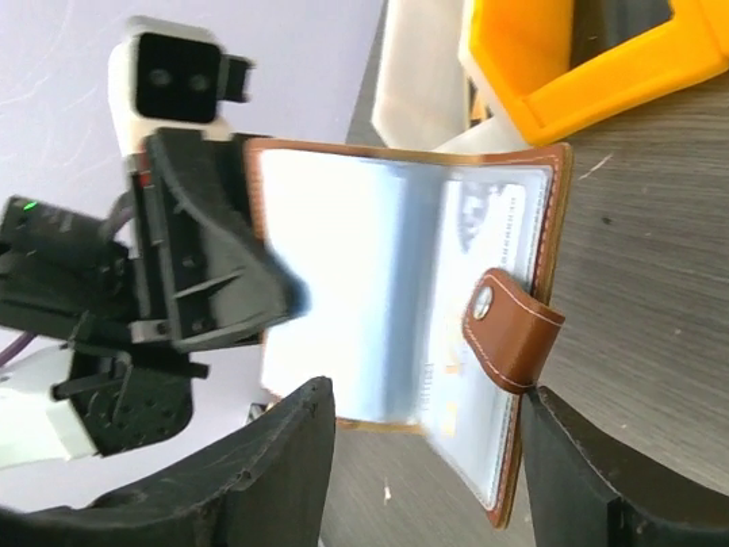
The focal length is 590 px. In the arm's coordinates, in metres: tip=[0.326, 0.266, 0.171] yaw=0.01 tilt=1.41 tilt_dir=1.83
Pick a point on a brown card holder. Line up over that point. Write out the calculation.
Brown card holder: pixel (513, 325)
Going straight down, the gripper lands at: (482, 403)
Offset right in the image: about 0.027 m
Offset up in the image: about 0.011 m
Image right, in the arm's axes = (cos(yaw), sin(yaw)) = (cos(0.01), sin(0.01)) = (1.000, 0.010)
Image up, in the arm's axes = (-sin(yaw), cos(yaw)) = (-0.010, 1.000)
Move = offset right * image right + offset up * image up = 0.027 * (1.000, 0.010) + 0.011 * (-0.010, 1.000) = (0.027, 0.011) m
Target = tip + move = (0.326, 0.266) + (0.027, 0.011) = (0.353, 0.277) m
Length of the move = sqrt(0.027^2 + 0.011^2) = 0.029 m
Already lined up (within 0.02 m)? 0.029 >= 0.02, so no
